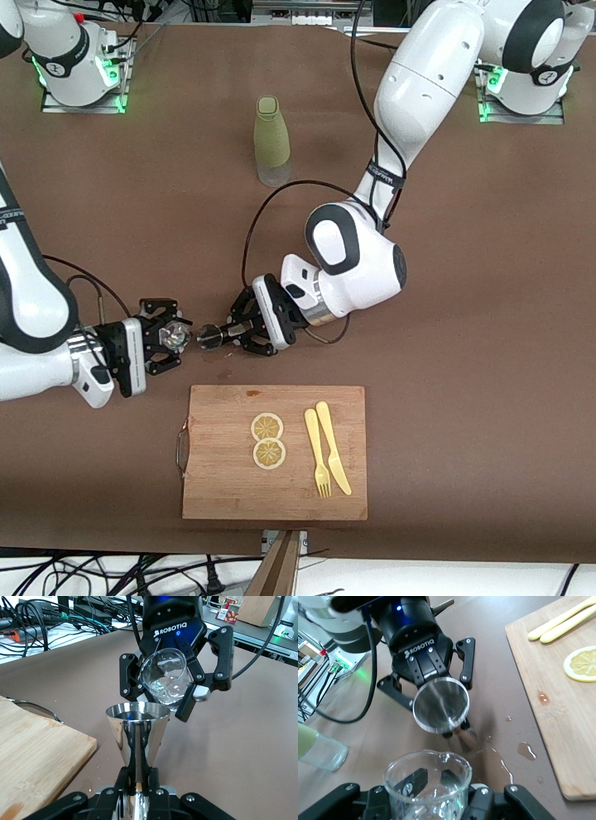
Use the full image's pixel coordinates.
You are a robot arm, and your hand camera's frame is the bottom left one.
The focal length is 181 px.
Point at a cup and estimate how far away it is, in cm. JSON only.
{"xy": [164, 680], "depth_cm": 20.5}
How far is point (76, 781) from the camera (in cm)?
22.3
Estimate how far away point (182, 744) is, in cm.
31.5
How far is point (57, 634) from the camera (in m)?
0.595
